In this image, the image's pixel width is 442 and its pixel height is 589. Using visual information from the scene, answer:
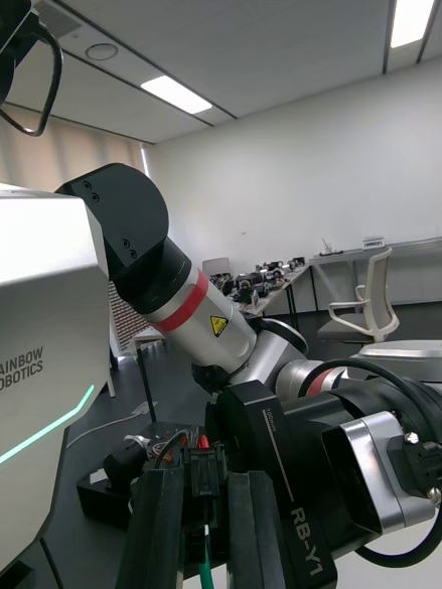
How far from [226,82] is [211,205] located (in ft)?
5.639

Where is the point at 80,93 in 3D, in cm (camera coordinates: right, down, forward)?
(-132.2, -189.1, 363.6)

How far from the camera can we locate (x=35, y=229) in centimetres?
23.7

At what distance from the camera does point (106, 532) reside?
1813mm

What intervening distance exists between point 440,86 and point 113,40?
339.5cm

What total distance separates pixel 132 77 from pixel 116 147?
5.694ft

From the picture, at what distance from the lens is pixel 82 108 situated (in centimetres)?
398.1

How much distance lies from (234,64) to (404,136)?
6.853 ft

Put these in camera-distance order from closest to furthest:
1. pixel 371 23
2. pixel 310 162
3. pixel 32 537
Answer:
pixel 32 537 < pixel 371 23 < pixel 310 162

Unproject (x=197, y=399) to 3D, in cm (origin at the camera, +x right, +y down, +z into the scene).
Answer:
(-18.0, 80.8, 305.9)

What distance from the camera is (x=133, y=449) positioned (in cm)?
187.3

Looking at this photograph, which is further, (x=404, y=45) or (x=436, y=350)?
(x=404, y=45)

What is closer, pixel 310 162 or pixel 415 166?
pixel 415 166

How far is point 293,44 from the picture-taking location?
11.233 feet

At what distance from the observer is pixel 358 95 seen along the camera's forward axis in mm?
4480

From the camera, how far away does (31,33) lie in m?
0.218

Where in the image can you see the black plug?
[203,468]

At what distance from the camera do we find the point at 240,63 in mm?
3616
